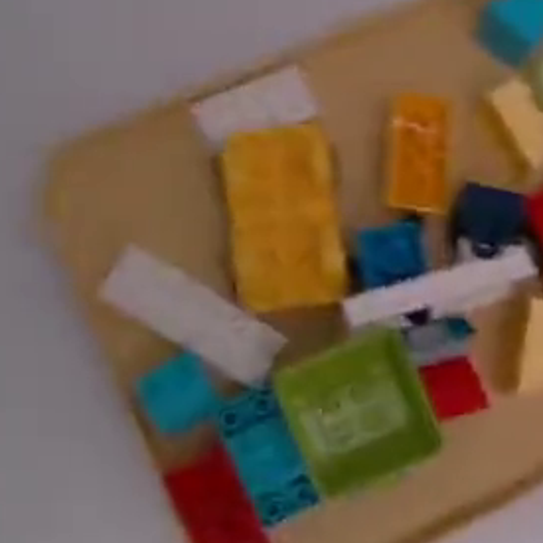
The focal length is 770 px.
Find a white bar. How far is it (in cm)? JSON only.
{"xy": [443, 289], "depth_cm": 37.5}
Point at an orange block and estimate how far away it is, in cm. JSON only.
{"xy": [419, 158], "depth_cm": 40.9}
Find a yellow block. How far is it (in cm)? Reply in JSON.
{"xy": [285, 222], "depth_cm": 39.2}
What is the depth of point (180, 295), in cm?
39.6
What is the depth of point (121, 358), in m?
0.40
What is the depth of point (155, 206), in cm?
41.1
